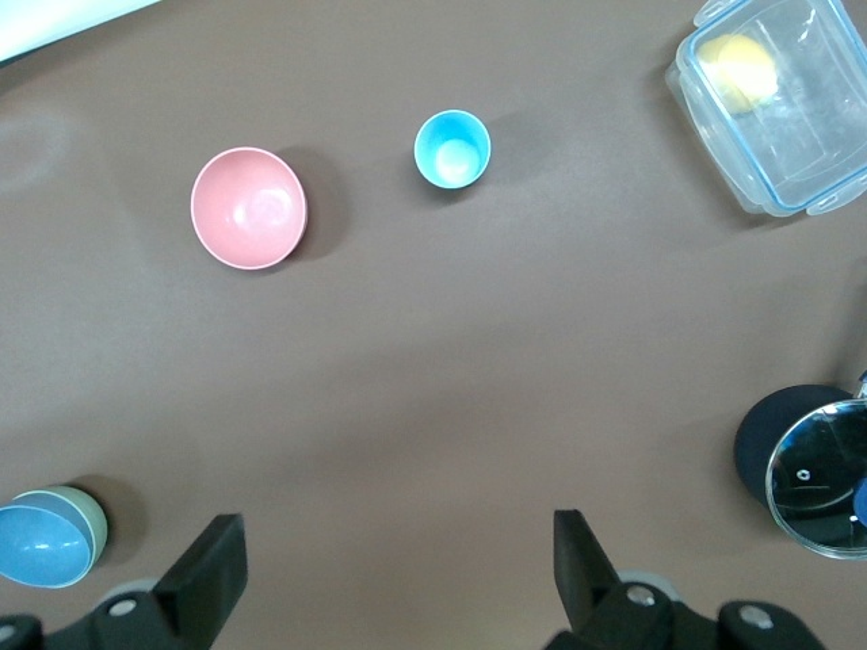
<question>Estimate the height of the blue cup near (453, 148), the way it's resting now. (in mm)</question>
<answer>43 mm</answer>
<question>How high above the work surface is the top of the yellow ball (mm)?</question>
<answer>51 mm</answer>
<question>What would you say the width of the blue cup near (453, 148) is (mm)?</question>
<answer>81 mm</answer>
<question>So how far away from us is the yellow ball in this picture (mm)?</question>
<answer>519 mm</answer>
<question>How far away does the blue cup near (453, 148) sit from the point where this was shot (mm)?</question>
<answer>599 mm</answer>
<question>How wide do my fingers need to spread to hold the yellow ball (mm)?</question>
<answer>67 mm</answer>
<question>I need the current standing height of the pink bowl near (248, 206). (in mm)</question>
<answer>38 mm</answer>
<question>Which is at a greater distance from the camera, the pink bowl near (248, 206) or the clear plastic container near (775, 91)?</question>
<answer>The pink bowl</answer>
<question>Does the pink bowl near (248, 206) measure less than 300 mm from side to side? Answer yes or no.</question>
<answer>Yes</answer>
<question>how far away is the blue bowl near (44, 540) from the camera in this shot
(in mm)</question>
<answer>671 mm</answer>
